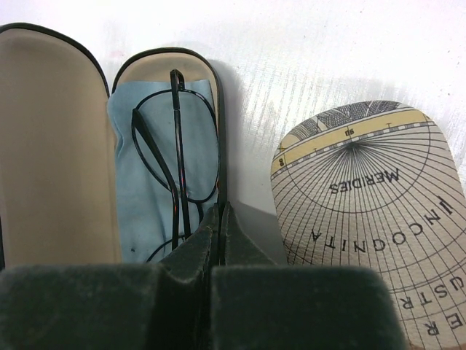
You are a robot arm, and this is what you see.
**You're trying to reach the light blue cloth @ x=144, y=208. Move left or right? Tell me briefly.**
Left, judging by the image.

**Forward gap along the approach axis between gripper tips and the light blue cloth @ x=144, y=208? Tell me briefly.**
Looks like 11 millimeters.

